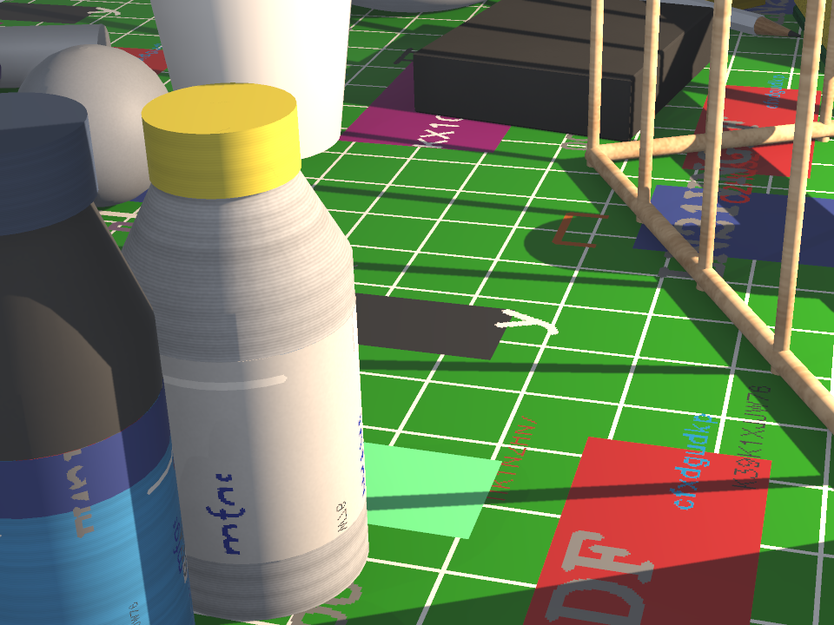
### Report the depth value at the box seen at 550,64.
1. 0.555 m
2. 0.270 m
1

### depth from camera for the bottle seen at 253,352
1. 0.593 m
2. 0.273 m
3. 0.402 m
2

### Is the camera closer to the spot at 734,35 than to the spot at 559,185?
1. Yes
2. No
2

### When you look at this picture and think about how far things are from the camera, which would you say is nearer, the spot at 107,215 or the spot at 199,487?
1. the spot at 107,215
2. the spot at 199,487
2

